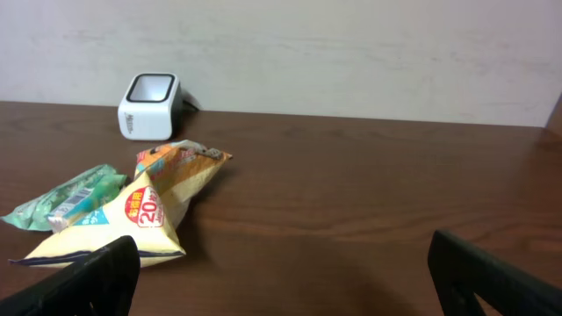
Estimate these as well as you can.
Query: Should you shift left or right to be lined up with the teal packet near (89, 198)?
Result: Left
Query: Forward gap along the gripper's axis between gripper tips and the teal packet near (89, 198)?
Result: 170 mm
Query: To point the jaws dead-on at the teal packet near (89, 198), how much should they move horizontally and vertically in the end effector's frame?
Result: 193 mm to the left and 87 mm down
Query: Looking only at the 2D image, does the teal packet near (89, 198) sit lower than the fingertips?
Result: No
